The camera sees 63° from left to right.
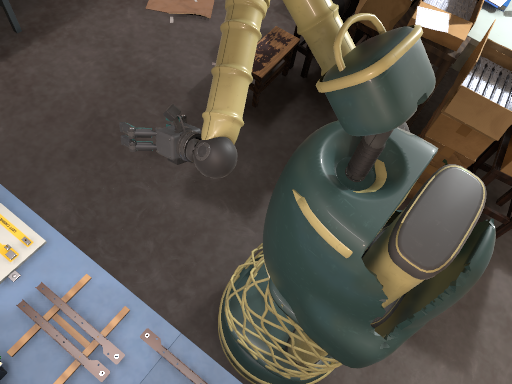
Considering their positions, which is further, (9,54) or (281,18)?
(281,18)

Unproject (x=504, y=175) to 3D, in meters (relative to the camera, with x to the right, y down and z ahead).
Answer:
(1.098, -0.073, 1.859)

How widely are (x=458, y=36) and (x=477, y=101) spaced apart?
267mm

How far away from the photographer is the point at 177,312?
1.890 meters

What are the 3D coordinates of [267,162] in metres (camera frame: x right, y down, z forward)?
(0.064, -0.165, 2.350)

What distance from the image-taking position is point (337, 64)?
634 mm

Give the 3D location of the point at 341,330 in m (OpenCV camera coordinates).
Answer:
(0.192, 0.311, 0.946)

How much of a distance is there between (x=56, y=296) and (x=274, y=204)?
2.049 ft

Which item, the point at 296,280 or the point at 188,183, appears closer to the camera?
the point at 296,280

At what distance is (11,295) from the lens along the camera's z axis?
1084 millimetres

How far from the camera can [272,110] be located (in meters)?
2.544

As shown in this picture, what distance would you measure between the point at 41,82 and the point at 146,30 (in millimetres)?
748

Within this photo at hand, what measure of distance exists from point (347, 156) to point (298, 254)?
0.758 ft

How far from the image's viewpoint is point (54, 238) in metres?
1.172

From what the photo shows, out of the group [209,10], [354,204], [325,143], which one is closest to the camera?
[354,204]

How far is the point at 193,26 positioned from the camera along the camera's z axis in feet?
9.312

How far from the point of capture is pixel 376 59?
601 millimetres

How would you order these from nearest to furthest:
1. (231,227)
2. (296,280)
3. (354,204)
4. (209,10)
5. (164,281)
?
(354,204), (296,280), (164,281), (231,227), (209,10)

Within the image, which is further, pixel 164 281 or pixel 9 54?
pixel 9 54

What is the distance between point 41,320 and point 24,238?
0.766ft

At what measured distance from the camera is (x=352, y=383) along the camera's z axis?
71.71 inches

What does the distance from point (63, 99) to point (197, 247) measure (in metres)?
1.201

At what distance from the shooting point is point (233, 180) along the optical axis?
226.8 centimetres
